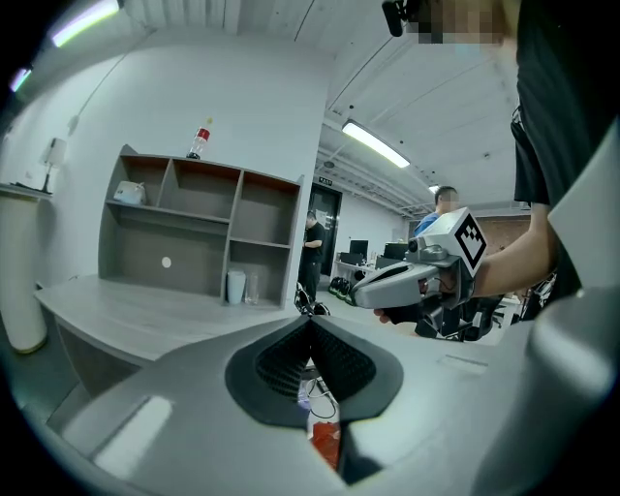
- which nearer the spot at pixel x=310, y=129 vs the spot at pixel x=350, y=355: the spot at pixel x=350, y=355
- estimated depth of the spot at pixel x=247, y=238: 2.1 feet
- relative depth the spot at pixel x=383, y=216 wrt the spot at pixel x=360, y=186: 1.9 feet
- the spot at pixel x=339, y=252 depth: 12.5 feet
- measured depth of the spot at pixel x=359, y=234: 13.3 feet
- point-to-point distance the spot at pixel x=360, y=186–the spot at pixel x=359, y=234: 4.5 feet
